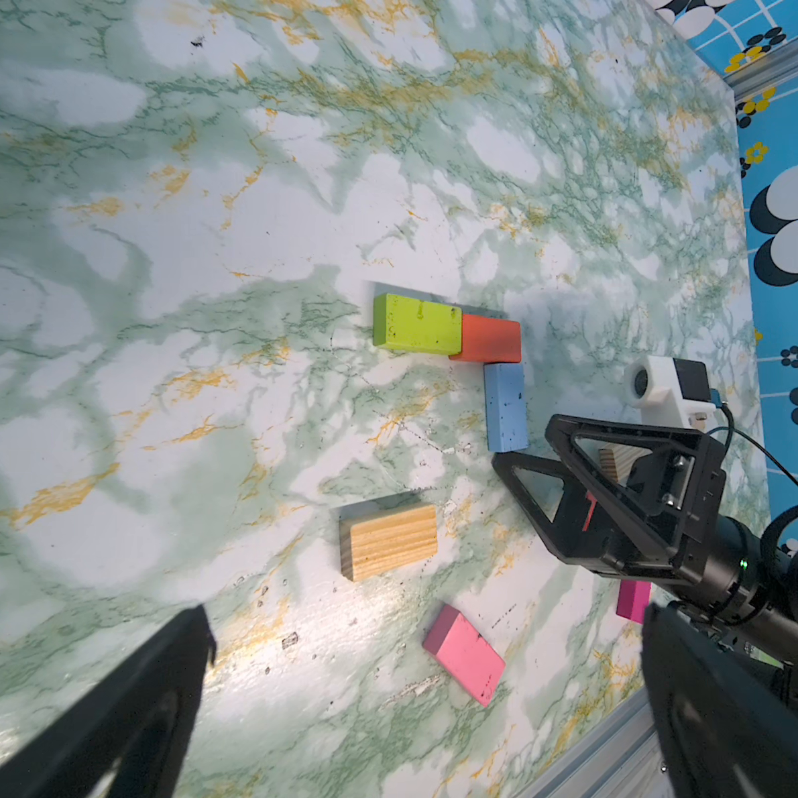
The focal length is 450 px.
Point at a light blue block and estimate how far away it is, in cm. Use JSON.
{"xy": [505, 408], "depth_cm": 32.8}
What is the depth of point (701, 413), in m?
0.301
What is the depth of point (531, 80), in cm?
39.4
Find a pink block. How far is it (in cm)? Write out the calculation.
Position in the image: (465, 662)
Opposite edges: (448, 672), (484, 637)
Span in the image = √((484 - 448)² + (672 - 637)²) = 50 px
Actual span ≈ 3.1 cm
Distance from the camera = focal length · actual span / span in the image = 450 · 3.1 / 50 = 27.9 cm
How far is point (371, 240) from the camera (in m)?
0.284
